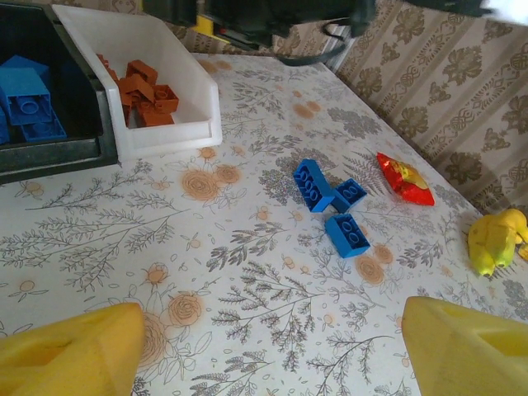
Q: Going 7.9 in along the direction the fingers point: short of the black container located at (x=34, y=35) still?
A. Yes
B. No
A: A
Q: Going 7 in along the direction the fingers point: short of the blue lego located at (x=343, y=231) still?
A. No
B. Yes
A: B
Q: left or right of the jaws: the blue lego located at (x=343, y=231)
A. right
B. left
A: A
